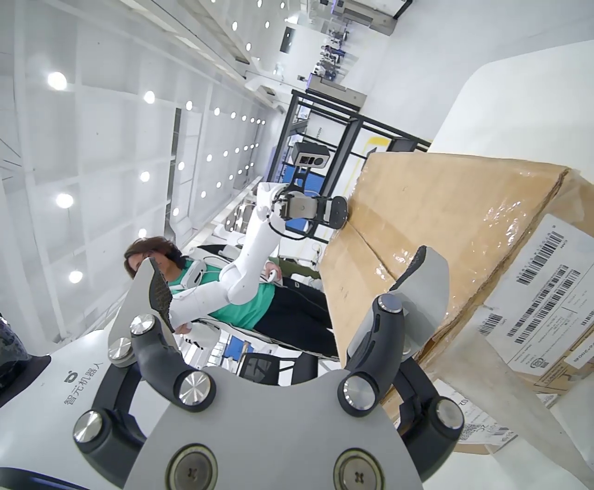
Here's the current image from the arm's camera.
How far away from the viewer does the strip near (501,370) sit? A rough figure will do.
5 inches
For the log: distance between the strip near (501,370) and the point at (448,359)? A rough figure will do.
2 inches
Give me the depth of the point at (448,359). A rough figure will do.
5 inches
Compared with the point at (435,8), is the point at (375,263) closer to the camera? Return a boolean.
true
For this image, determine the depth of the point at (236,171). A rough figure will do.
263 inches
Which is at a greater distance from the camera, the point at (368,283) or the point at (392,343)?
the point at (368,283)
